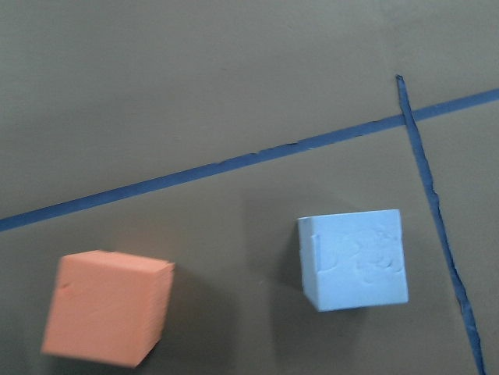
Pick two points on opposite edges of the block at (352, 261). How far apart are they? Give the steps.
True span ~ 6.1 cm
Edges: (347, 213), (357, 307)
Span in the image = sqrt((357 - 347)**2 + (307 - 213)**2) = 95 px
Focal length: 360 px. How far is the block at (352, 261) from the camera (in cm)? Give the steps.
Distance = focal length * true span / span in the image = 360 * 6.1 / 95 = 23.1 cm
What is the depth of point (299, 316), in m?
0.292
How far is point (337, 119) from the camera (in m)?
0.306
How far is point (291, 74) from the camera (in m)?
0.309
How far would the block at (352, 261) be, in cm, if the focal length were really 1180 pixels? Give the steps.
Distance = focal length * true span / span in the image = 1180 * 6.1 / 95 = 75.8 cm
